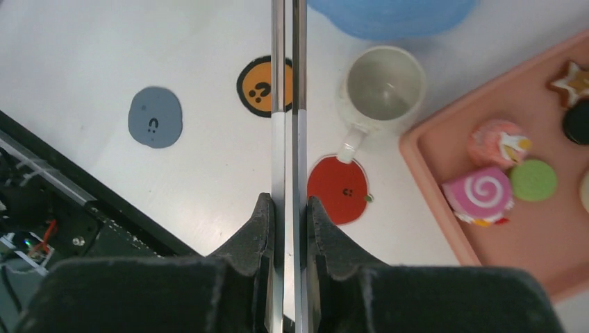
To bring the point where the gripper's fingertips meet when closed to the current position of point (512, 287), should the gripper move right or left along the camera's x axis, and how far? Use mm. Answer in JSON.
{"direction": "right", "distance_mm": 26}

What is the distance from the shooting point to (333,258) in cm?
7.6

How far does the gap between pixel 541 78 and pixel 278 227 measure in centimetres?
37.5

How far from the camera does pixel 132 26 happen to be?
428mm

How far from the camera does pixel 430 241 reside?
358 millimetres

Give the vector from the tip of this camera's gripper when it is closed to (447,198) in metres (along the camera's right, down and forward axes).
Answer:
(0.165, 0.017, 0.174)

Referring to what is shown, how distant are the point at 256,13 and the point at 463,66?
273 millimetres

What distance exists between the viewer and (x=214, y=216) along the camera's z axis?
400 millimetres

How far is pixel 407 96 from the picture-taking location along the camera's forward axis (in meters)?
0.306

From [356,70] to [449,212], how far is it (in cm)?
18.2

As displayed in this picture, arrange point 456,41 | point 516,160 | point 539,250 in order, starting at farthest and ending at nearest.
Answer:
point 456,41 → point 539,250 → point 516,160

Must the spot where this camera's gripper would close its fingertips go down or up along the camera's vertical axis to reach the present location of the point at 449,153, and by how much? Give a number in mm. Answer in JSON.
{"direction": "up", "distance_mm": 32}

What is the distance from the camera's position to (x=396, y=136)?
14.47 inches

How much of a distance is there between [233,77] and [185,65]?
0.074m

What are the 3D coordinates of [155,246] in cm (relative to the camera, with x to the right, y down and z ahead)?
(-19.6, 11.1, 41.1)

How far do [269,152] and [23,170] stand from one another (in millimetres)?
365

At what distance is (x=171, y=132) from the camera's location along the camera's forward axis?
41.1cm

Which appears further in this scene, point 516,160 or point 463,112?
point 463,112

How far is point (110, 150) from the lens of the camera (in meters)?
0.426

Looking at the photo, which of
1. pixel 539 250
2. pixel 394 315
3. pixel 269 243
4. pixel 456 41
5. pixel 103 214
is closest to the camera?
pixel 394 315

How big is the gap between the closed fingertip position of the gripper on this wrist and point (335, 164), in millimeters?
233

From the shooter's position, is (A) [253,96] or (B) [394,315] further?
(A) [253,96]

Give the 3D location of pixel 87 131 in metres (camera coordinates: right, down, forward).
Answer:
(-0.305, -0.051, 0.433)

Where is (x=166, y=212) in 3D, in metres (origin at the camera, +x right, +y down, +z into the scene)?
(-0.180, 0.063, 0.410)

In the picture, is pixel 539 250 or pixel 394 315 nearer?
pixel 394 315

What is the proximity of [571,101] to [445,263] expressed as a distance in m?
0.223

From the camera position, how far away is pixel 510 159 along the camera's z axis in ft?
1.011
